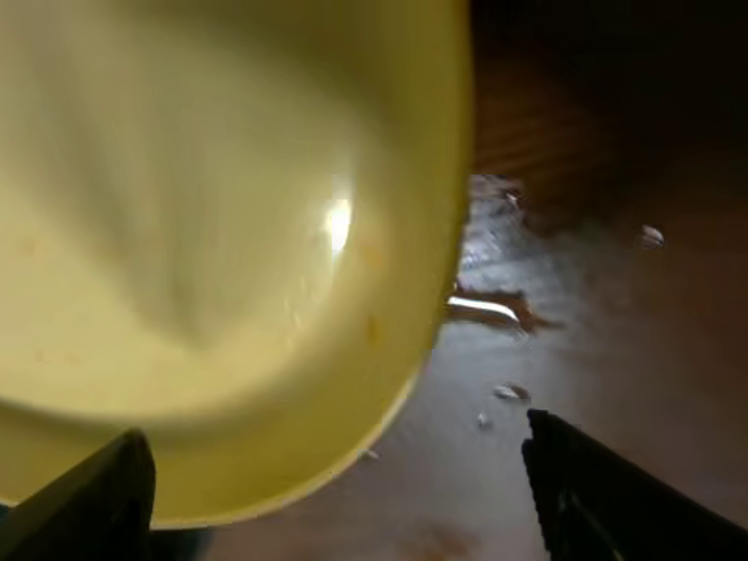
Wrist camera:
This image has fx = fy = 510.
Before approaching the yellow plate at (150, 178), the arm must first move 0.038 metres left and 0.045 metres up.
The distance between the camera and the yellow plate comes out to 0.109 metres.
